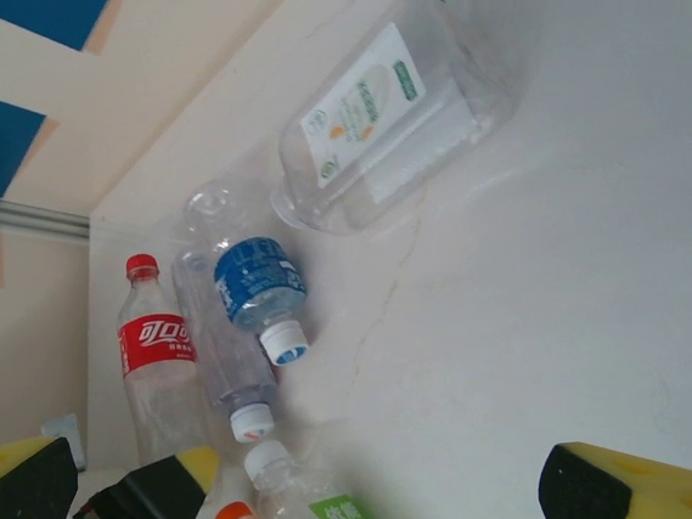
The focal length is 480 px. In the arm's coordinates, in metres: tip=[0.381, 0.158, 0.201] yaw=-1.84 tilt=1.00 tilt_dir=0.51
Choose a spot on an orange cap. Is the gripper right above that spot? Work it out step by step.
Orange cap: at (234, 513)
Spot straight below the gripper: (608, 415)
Error right in the picture ≈ -0.256 m
Error up in the picture ≈ -0.087 m
Picture right, in the arm's axes = (cos(yaw), sin(yaw)) = (cos(-1.84), sin(-1.84)) = (-0.266, -0.964)
Picture up, in the arm's axes = (-sin(yaw), cos(yaw)) = (0.964, -0.266)
Move = error right × picture right + error up × picture up = -0.256 × (-0.266, -0.964) + (-0.087) × (0.964, -0.266) = (-0.016, 0.270) m
Goal = tip + move = (0.381, 0.158) + (-0.016, 0.270) = (0.365, 0.428) m
Distance to move = √((-0.016)² + 0.270²) = 0.270 m
Lined up (within 0.02 m)? 0.270 ≥ 0.02, so no
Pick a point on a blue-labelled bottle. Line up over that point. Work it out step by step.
Blue-labelled bottle: at (260, 288)
Spot straight below the gripper: (608, 415)
Error right in the picture ≈ -0.200 m
Error up in the picture ≈ 0.080 m
Picture right, in the arm's axes = (cos(yaw), sin(yaw)) = (cos(-1.84), sin(-1.84)) = (-0.266, -0.964)
Picture up, in the arm's axes = (-sin(yaw), cos(yaw)) = (0.964, -0.266)
Move = error right × picture right + error up × picture up = -0.200 × (-0.266, -0.964) + 0.080 × (0.964, -0.266) = (0.130, 0.172) m
Goal = tip + move = (0.381, 0.158) + (0.130, 0.172) = (0.511, 0.330) m
Distance to move = √(0.130² + 0.172²) = 0.216 m
Lined up to begin with (within 0.02 m)? 0.216 ≥ 0.02, so no
